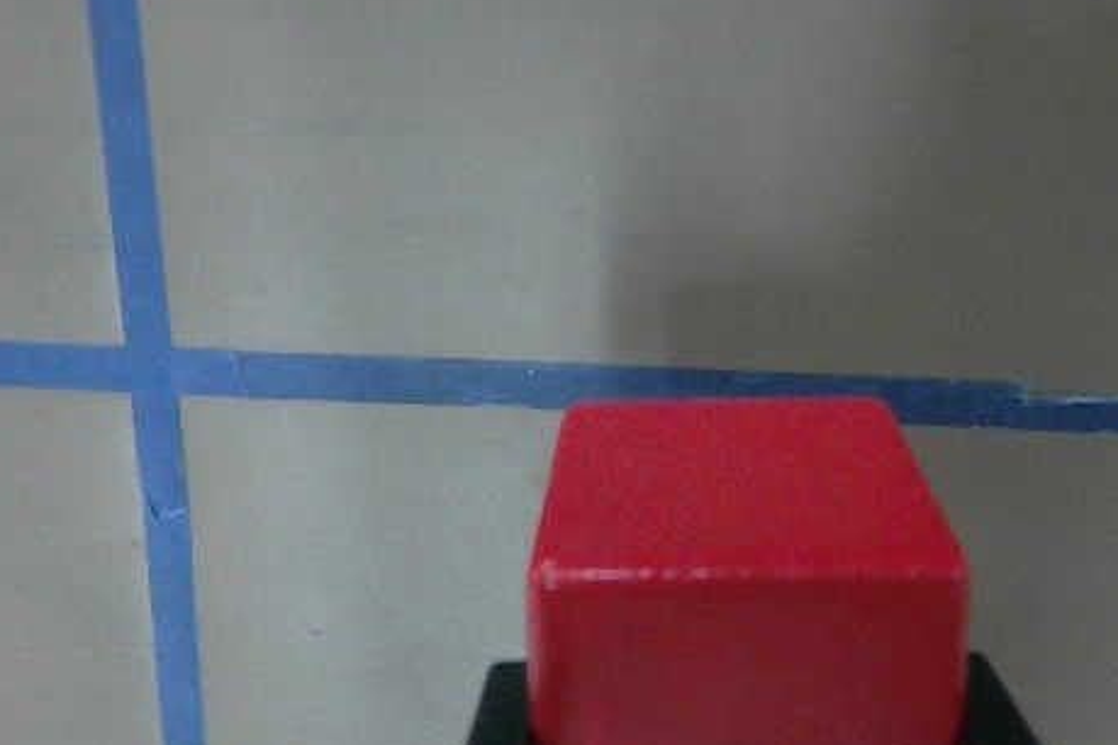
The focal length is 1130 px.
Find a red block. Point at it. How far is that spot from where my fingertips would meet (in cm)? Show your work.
Where the fingertips would meet: pixel (732, 721), depth: about 16.0 cm
Red block: pixel (748, 578), depth: about 12.6 cm
Ahead = object depth - fingertip depth = 12.6 - 16.0 = -3.4 cm
Right of the fingertips: about -0.1 cm
Down from the fingertips: about -2.8 cm
Total distance = sqrt(ahead^2 + right^2 + down^2) = sqrt((-3.4)^2 + (-0.1)^2 + (-2.8)^2) = 4.4 cm
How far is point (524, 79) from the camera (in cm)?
21.4
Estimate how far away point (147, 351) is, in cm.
23.4
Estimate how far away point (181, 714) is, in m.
0.256
